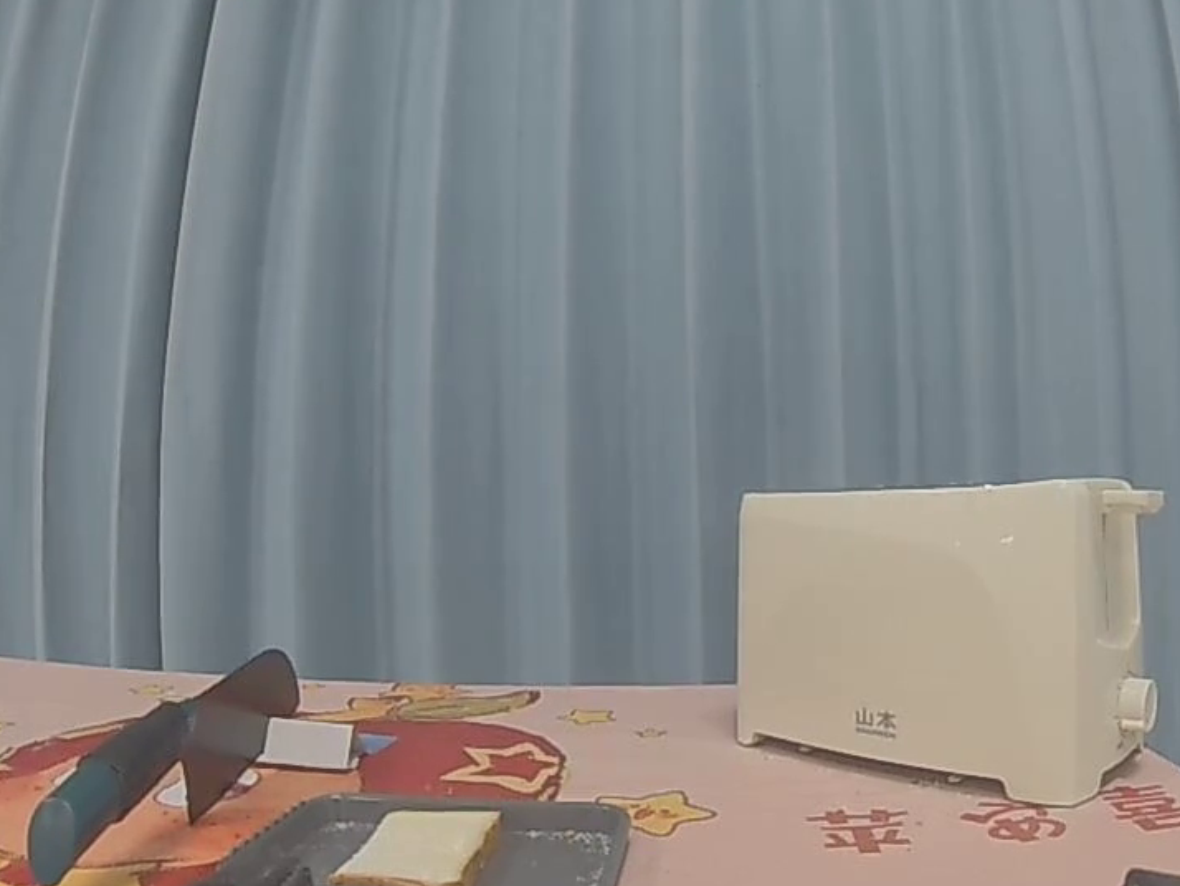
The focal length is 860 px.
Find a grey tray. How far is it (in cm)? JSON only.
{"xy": [551, 876], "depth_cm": 32.4}
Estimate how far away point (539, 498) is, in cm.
121.0
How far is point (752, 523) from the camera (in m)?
0.531
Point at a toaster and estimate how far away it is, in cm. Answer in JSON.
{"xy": [947, 630], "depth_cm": 43.3}
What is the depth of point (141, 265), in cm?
120.5
